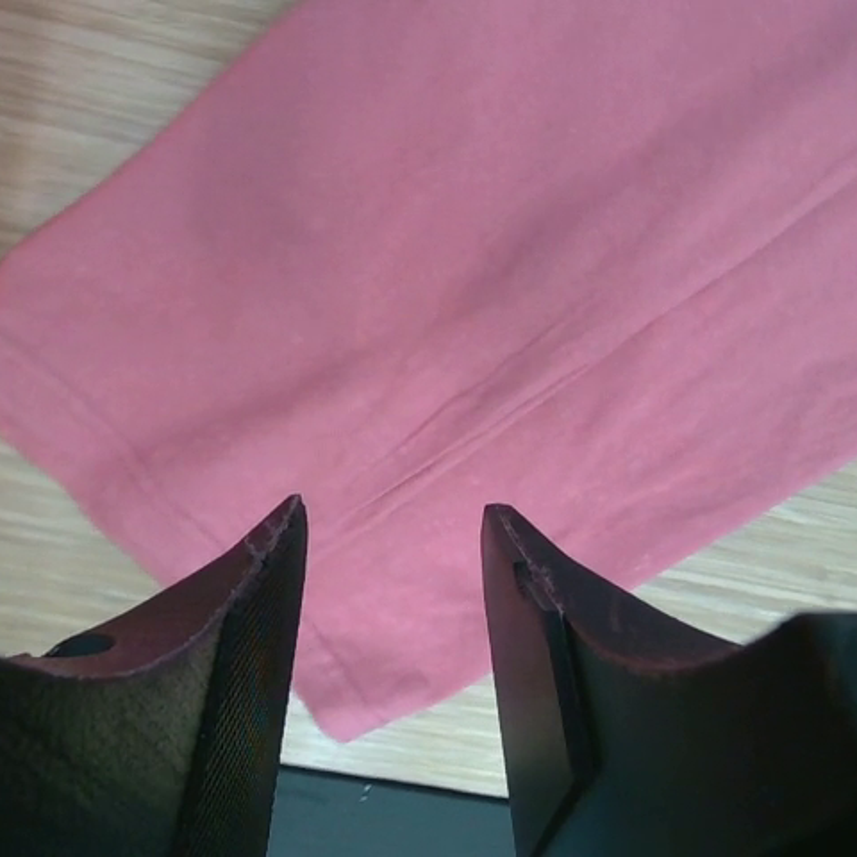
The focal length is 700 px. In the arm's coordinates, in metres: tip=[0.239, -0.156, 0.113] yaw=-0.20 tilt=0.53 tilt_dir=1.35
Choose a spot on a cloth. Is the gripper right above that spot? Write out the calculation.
Cloth: at (604, 266)
Where the gripper would land: (396, 389)
Offset right in the picture ≈ 0.067 m
Offset up in the picture ≈ 0.042 m
Picture right, in the arm's axes = (cos(yaw), sin(yaw)) = (cos(-0.20), sin(-0.20)) = (0.980, -0.199)
Picture up, in the arm's axes = (-sin(yaw), cos(yaw)) = (0.199, 0.980)
Move = offset right × picture right + offset up × picture up = 0.067 × (0.980, -0.199) + 0.042 × (0.199, 0.980) = (0.074, 0.028) m
New position = tip + move = (0.239, -0.156) + (0.074, 0.028) = (0.313, -0.128) m
Length of the move = √(0.074² + 0.028²) = 0.079 m
Lined up (within 0.02 m)? 0.079 ≥ 0.02, so no
